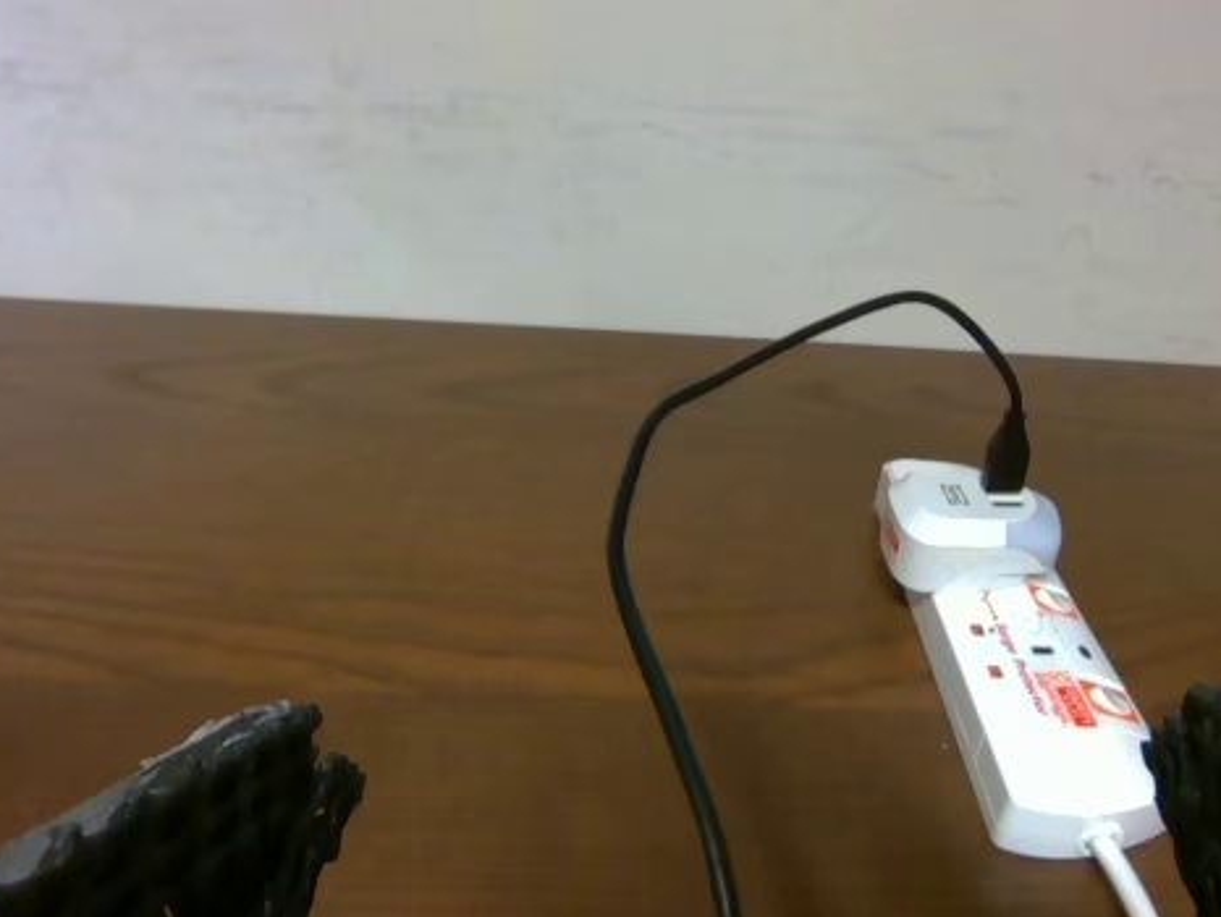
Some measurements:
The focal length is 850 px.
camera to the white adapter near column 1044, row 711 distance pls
Around 293mm.
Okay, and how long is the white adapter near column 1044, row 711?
155mm, roughly.
